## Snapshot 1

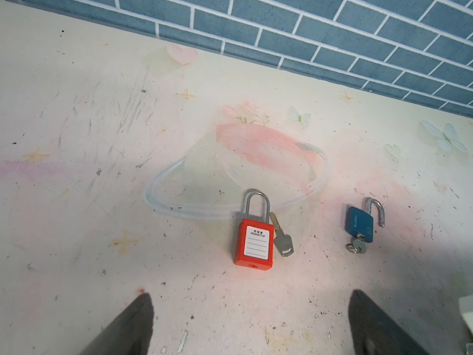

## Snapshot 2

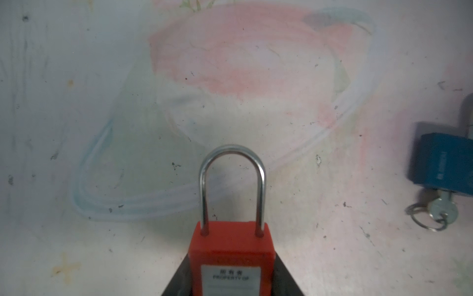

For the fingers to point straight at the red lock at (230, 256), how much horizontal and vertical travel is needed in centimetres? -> Right by 0.1cm and up by 2.0cm
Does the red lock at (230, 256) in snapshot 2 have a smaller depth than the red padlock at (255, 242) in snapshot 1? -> Yes
